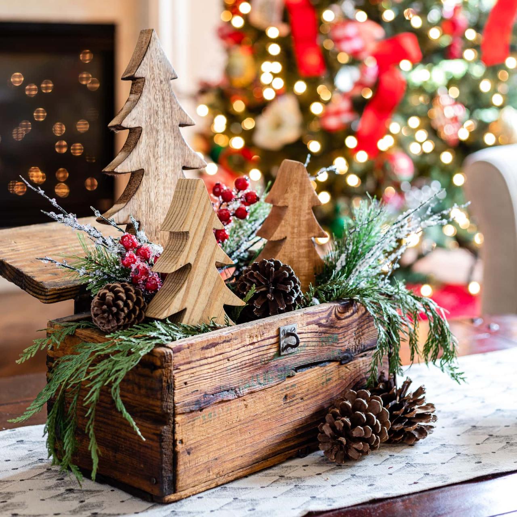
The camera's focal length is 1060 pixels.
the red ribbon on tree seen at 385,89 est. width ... 7 centimetres
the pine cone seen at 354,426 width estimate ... 7 centimetres
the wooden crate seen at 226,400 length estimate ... 35 centimetres
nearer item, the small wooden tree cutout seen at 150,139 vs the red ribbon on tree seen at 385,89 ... The small wooden tree cutout
